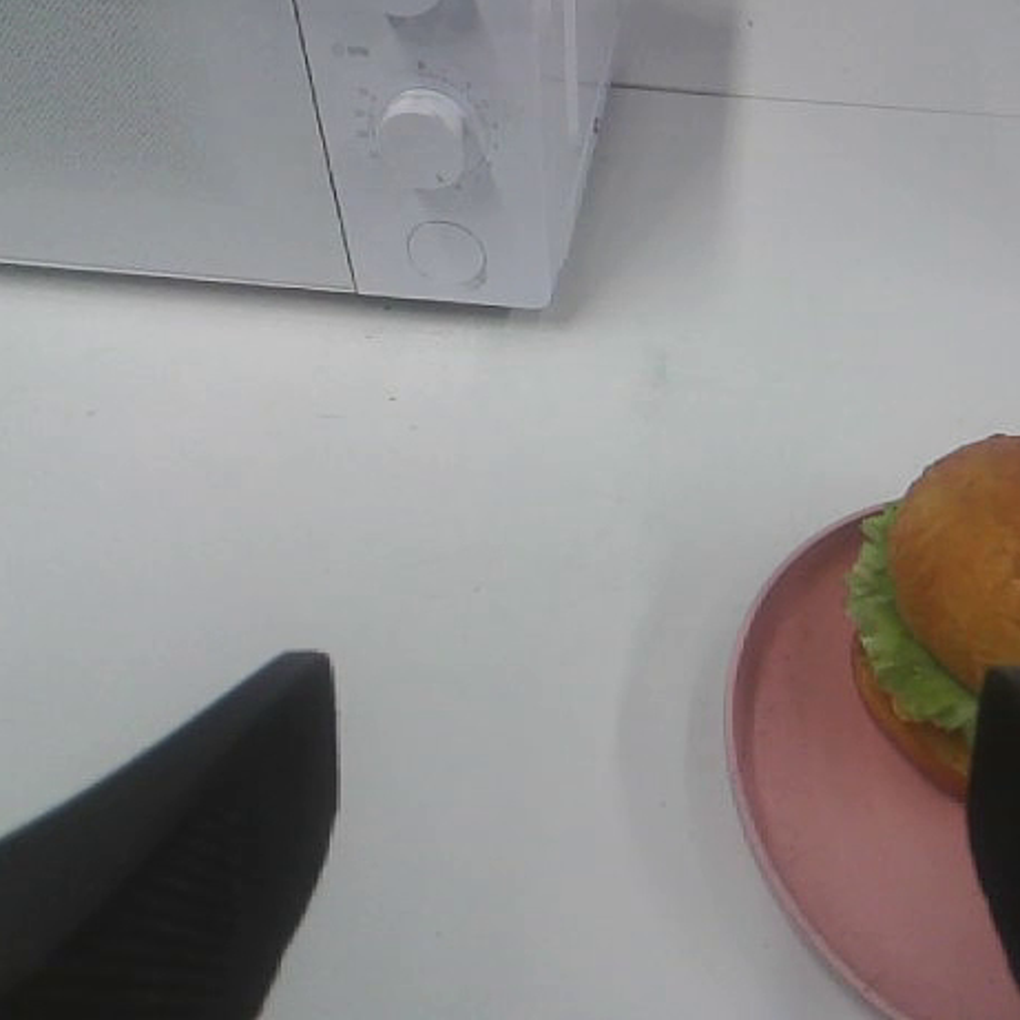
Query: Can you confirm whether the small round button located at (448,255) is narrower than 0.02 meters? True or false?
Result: False
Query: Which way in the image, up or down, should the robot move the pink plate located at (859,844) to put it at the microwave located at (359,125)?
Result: Up
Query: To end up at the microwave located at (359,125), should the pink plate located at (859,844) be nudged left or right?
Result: Left
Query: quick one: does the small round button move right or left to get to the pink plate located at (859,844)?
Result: Right
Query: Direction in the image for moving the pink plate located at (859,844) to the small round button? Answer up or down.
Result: Up
